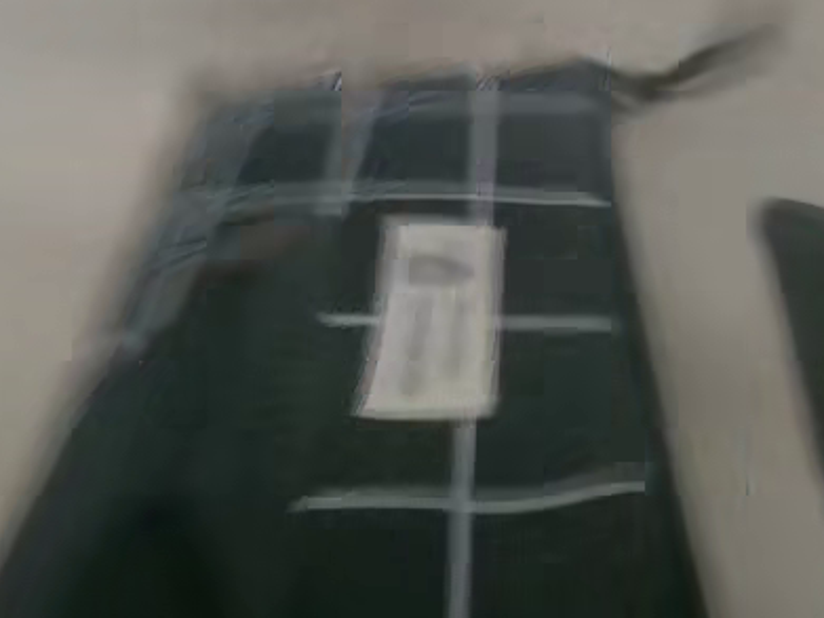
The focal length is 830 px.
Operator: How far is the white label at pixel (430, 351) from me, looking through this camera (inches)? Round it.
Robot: 7 inches
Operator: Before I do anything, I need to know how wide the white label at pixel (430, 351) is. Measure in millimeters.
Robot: 25 millimeters
